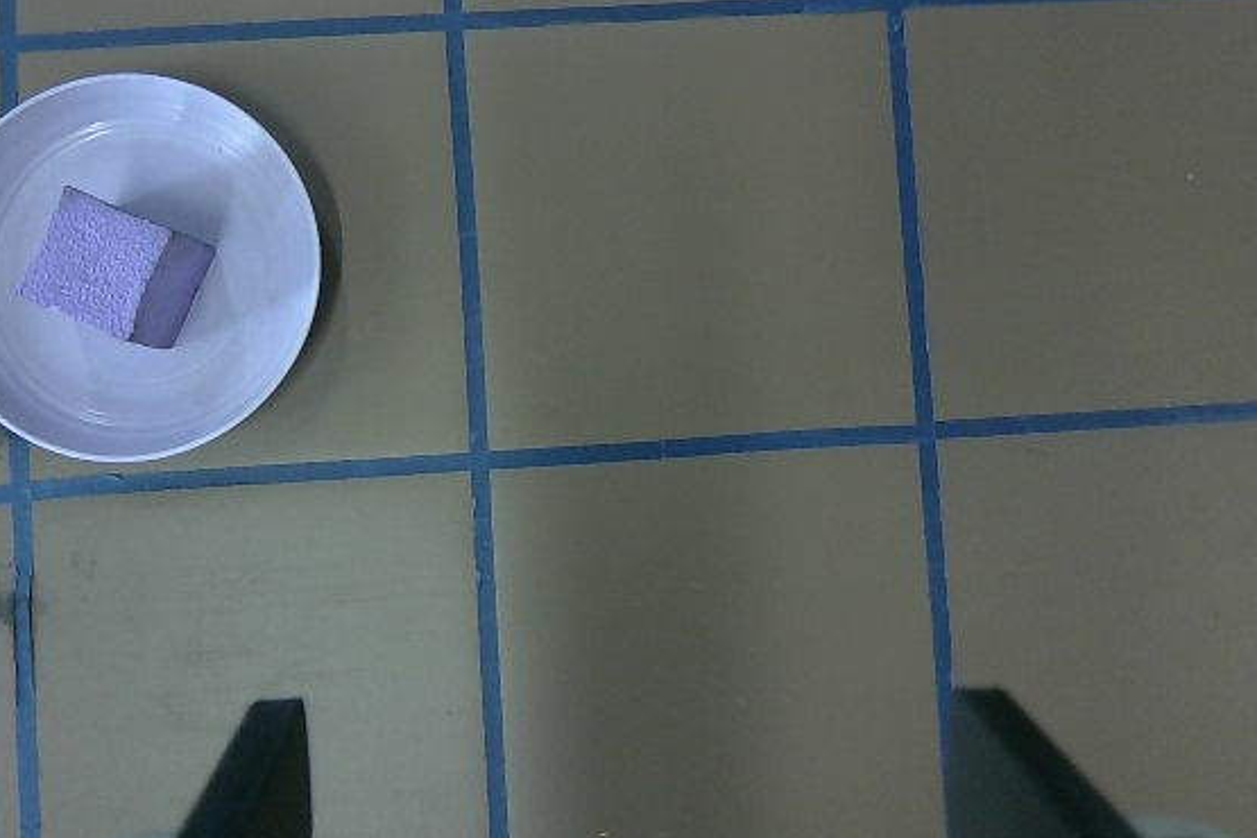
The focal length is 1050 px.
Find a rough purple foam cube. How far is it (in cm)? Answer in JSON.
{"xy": [112, 270], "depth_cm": 48.3}
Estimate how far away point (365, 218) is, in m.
0.56
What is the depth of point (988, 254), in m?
0.56
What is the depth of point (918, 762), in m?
0.55
